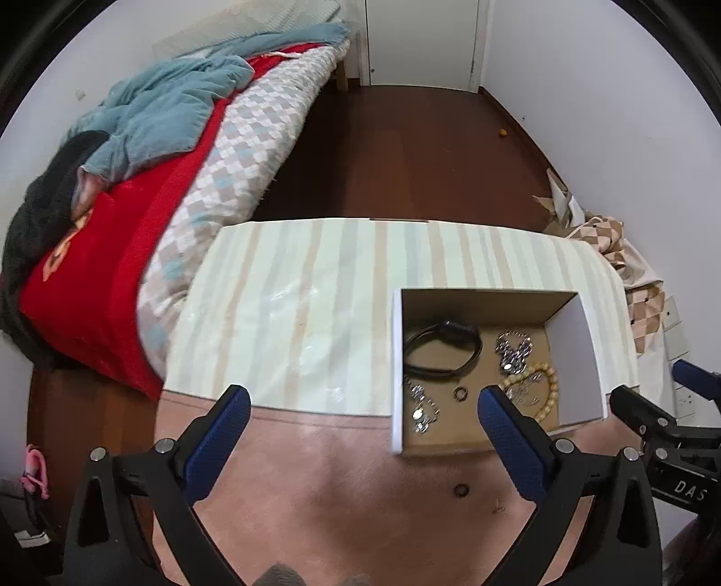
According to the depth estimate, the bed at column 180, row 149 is 37 centimetres from the camera.
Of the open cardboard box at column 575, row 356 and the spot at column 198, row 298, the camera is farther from the spot at column 198, row 298.
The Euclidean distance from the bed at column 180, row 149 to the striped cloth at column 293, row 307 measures 41 centimetres.
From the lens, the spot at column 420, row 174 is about 104 centimetres away.
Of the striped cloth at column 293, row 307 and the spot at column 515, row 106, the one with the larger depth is the spot at column 515, row 106.
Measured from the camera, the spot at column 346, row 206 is 96 centimetres away.
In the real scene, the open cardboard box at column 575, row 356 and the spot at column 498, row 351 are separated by 8 centimetres, point to point.
